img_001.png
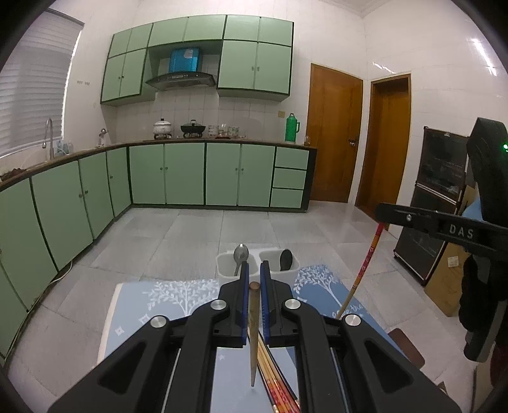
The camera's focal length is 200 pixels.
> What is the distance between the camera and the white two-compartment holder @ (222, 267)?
approx. 35 cm
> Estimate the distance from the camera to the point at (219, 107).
approx. 216 cm
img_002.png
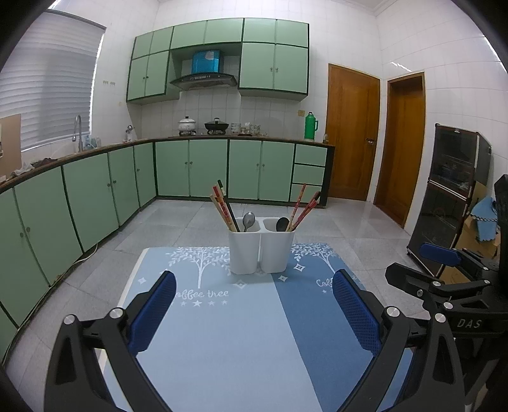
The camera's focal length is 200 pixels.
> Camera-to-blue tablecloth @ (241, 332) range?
approx. 31 cm
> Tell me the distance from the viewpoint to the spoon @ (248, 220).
approx. 46 cm
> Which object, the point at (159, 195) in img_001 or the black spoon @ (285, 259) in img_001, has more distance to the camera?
the point at (159, 195) in img_001
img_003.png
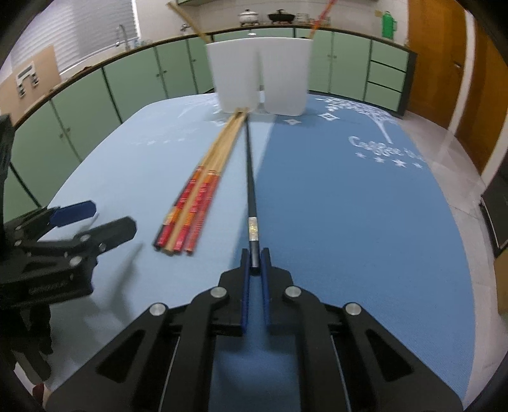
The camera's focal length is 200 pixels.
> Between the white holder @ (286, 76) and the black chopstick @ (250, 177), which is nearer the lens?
the black chopstick
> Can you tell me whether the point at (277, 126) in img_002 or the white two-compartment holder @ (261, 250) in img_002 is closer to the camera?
the white two-compartment holder @ (261, 250) in img_002
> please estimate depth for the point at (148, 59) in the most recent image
approx. 101 cm
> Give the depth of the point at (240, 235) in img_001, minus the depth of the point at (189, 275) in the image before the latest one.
126 cm
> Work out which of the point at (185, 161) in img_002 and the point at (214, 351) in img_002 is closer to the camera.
the point at (214, 351) in img_002
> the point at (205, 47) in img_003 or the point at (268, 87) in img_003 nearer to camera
the point at (268, 87) in img_003
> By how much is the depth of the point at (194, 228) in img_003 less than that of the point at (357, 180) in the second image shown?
249 cm
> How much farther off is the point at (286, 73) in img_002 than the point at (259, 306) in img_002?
approx. 135 cm
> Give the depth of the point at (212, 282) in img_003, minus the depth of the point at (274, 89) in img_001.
-163 cm
